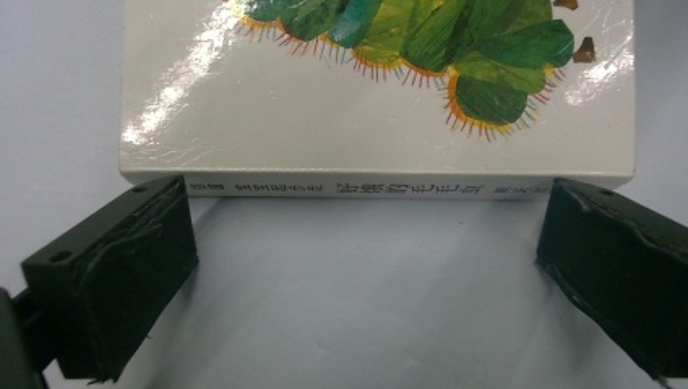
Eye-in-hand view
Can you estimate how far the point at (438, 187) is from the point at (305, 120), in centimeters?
3.7 centimetres.
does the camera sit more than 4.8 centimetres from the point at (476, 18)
Yes.
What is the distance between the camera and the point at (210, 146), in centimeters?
7.9 centimetres.
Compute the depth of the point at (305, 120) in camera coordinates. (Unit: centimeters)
8.6 centimetres.
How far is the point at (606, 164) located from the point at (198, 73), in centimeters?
9.6 centimetres.
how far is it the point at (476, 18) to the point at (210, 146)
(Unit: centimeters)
7.6 centimetres.
